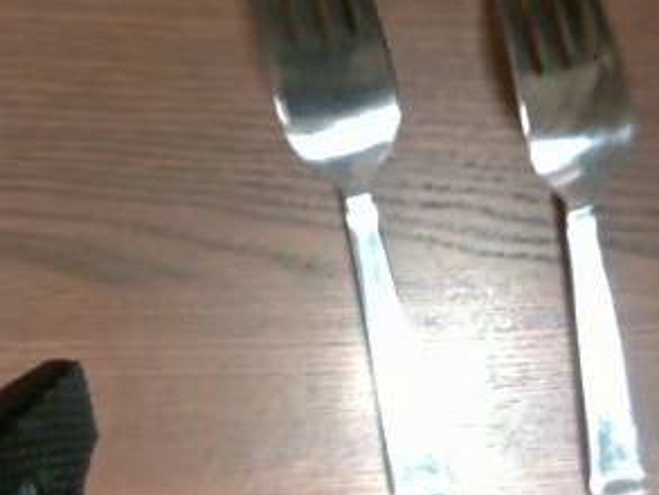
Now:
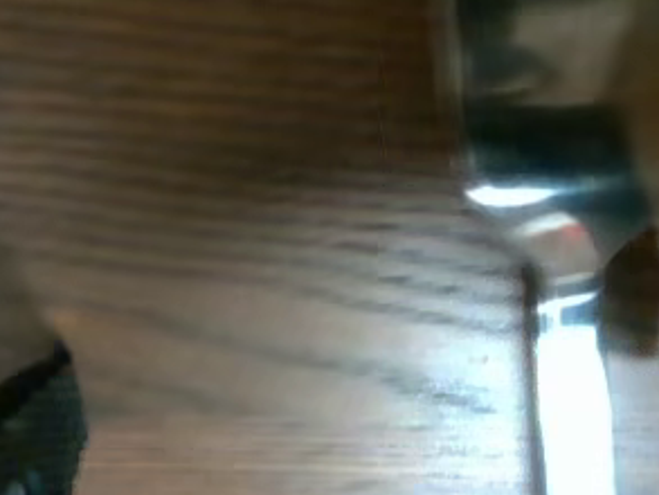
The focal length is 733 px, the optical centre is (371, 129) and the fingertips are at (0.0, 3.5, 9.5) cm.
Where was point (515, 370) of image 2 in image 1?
[342, 249]
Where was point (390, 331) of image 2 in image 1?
[273, 229]
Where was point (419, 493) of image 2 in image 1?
[301, 325]
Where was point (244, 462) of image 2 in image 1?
[200, 308]
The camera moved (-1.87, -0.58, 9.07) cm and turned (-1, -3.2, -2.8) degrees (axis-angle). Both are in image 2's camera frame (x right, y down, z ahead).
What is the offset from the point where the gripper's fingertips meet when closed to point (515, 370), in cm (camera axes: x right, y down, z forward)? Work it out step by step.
In image 1: (342, 249)
Lens distortion: small
Without the rotation = (342, 249) rotated by (1, 3.2, 2.8) degrees = (377, 235)
Parallax in x = 377 − 515 = -138 px
Pixels from centre = 377 − 371 = 6 px
Depth = (focal length × move right − pixels from centre × move ahead) / parallax = (733 × (-1.87) − 6 × 9.07) / (-138) = (-1370.71 − 54.42) / (-138) = -1425.13 / (-138) = 10.3 cm
Right of the camera = (x − centre x) × depth / focal length = (515 − 371) × 10.3 / 733 = 2.0 cm
Down from the camera = (y − centre y) × depth / focal length = (370 − 129) × 10.3 / 733 = 3.4 cm
From the fingertips = (right, down, depth) − fingertips = (2.0, 3.4, 10.3) − (0.0, 3.5, 9.5) = (2.0, -0.1, 0.8) cm
If I closed now, would that point be between the fingertips? maybe
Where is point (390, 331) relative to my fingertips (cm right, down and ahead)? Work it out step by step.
In image 1: (273, 229)
Lens distortion: small
Without the rotation = (273, 229) rotated by (1, 3.2, 2.8) degrees = (310, 212)
Parallax in y = 212 − 331 = -119 px
Pixels from centre = 212 − 129 = 83 px
Depth = (focal length × move down − pixels from centre × move ahead) / parallax = (733 × (-0.58) − 83 × 9.07) / (-119) = (-425.14 − 752.81) / (-119) = -1177.95 / (-119) = 9.9 cm
Right of the camera = (x − centre x) × depth / focal length = (390 − 371) × 9.9 / 733 = 0.3 cm
Down from the camera = (y − centre y) × depth / focal length = (331 − 129) × 9.9 / 733 = 2.7 cm
From the fingertips = (right, down, depth) − fingertips = (0.3, 2.7, 9.9) − (0.0, 3.5, 9.5) = (0.3, -0.8, 0.4) cm
If I closed now, would that point be between the fingertips? maybe
